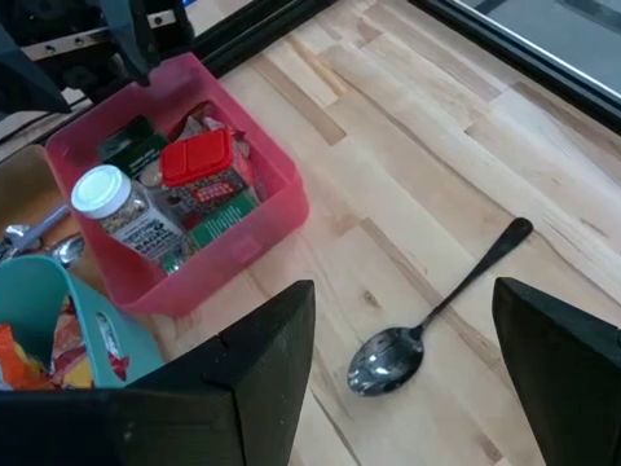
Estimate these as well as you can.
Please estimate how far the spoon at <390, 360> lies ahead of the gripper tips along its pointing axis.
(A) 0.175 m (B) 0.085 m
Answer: A
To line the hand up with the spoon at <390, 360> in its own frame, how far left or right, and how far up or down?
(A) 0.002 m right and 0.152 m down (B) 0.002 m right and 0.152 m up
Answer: A
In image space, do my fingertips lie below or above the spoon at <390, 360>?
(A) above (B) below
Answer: A
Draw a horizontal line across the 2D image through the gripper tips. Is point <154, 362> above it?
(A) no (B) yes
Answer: A
